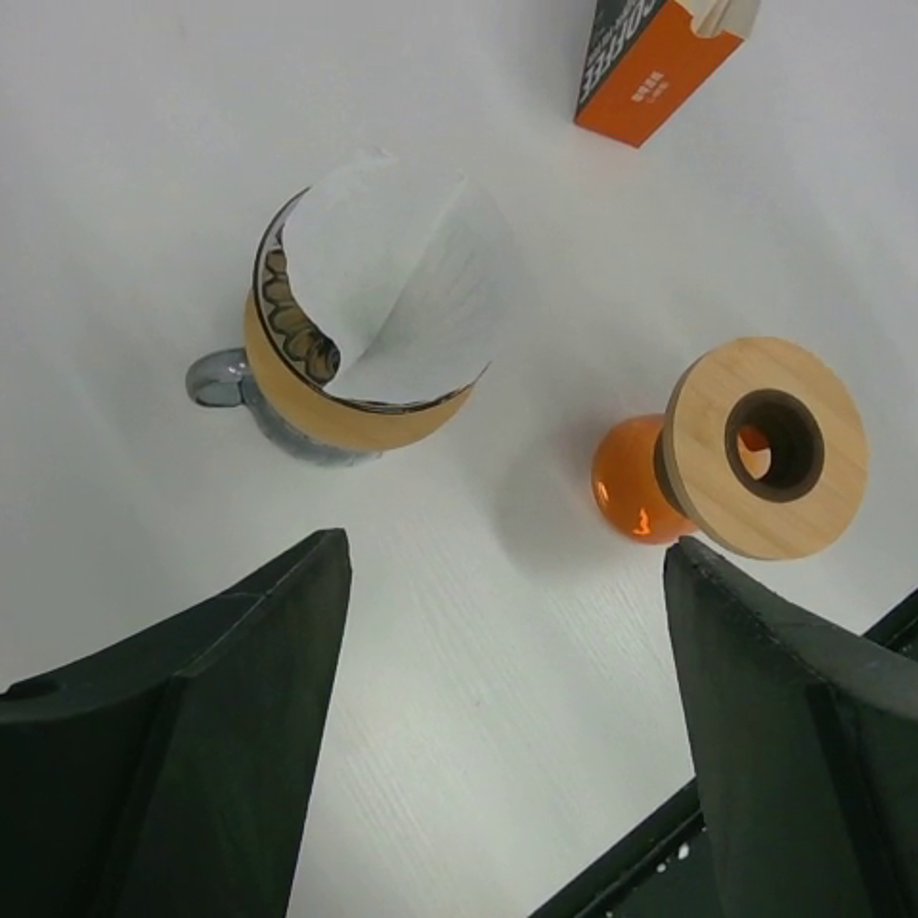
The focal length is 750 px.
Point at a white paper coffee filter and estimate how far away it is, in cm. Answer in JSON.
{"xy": [400, 249], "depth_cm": 34.7}
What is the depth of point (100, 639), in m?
0.41
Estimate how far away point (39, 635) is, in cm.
40.3
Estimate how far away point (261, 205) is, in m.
0.48
